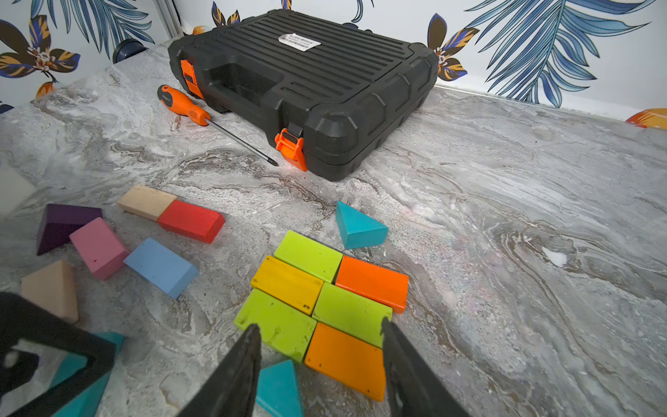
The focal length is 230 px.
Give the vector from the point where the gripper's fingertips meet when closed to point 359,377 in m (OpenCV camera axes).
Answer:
(0.025, 0.064, 0.070)

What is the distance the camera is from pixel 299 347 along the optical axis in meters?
0.17

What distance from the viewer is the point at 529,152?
0.34 meters

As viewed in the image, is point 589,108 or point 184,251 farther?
point 589,108

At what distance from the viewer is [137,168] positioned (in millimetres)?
308

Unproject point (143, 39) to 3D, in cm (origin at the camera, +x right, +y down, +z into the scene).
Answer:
(-46.1, -39.4, 59.7)

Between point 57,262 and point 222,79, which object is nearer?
point 57,262

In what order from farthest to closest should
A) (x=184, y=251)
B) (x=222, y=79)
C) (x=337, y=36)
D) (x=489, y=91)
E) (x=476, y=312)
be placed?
(x=489, y=91), (x=337, y=36), (x=222, y=79), (x=184, y=251), (x=476, y=312)

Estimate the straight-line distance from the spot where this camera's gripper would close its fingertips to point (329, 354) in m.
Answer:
0.09

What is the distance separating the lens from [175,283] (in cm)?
20.2

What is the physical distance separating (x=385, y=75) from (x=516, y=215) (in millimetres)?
227

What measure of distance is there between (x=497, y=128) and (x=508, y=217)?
19.0cm

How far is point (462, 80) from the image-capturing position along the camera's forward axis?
1.587 feet

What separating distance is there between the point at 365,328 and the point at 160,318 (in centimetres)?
17.2

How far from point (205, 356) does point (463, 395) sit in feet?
0.64

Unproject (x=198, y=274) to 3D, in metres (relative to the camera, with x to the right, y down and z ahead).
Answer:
(-0.118, 0.063, 0.221)

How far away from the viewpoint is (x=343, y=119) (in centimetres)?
24.6

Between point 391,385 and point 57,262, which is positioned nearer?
point 391,385

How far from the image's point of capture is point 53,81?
0.46 m

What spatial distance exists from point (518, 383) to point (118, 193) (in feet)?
1.40

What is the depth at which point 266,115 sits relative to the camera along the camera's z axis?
28.3cm

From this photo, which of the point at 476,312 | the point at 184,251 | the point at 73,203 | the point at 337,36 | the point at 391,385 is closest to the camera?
the point at 391,385

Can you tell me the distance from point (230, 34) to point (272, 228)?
344mm

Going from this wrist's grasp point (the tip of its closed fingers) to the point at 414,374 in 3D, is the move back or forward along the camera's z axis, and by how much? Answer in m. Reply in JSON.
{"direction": "back", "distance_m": 0.029}

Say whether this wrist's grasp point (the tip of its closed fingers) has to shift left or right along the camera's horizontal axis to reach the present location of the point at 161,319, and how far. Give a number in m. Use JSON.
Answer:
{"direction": "left", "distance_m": 0.137}

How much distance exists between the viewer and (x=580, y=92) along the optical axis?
420mm

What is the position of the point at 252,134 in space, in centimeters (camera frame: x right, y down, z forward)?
(-10.8, -9.9, 35.8)
